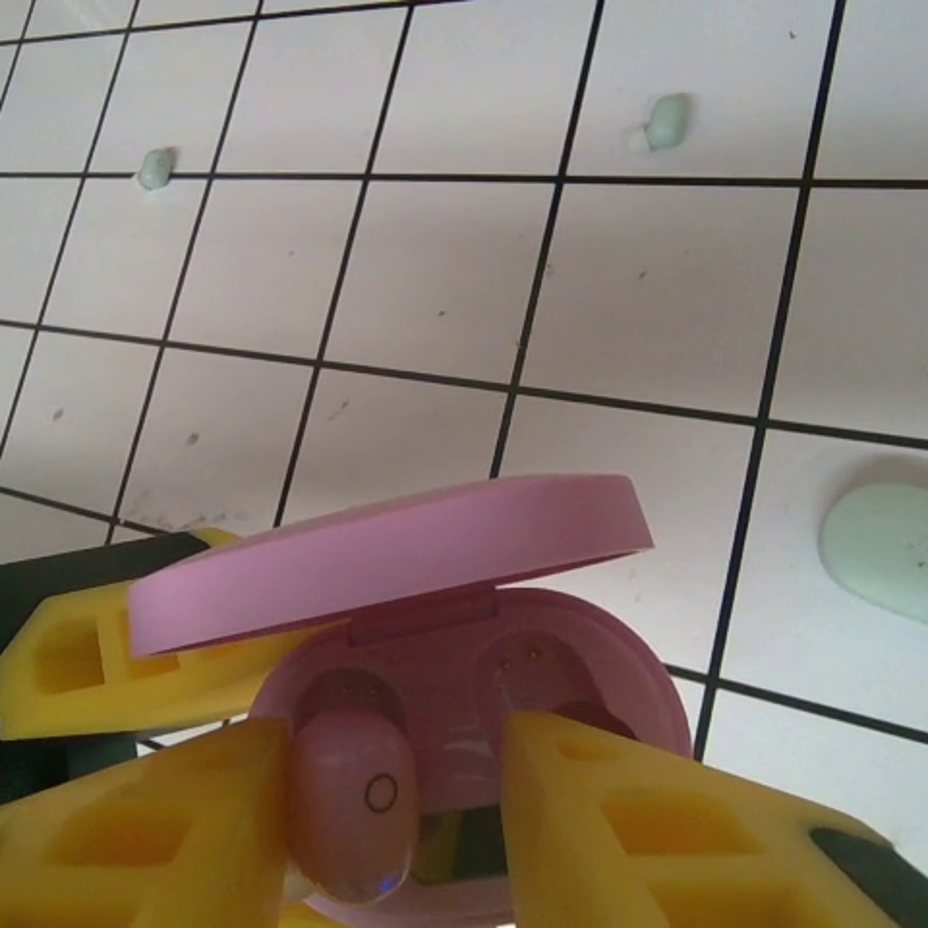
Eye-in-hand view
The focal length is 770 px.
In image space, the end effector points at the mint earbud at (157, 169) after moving up.
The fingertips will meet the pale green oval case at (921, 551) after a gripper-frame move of 17.2 cm to the right, 5.9 cm down and 13.8 cm forward.
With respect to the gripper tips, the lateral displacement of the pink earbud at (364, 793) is 0.4 cm to the left.
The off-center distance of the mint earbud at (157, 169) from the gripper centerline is 13.1 cm to the left.
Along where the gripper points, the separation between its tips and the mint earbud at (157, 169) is 40.1 cm.
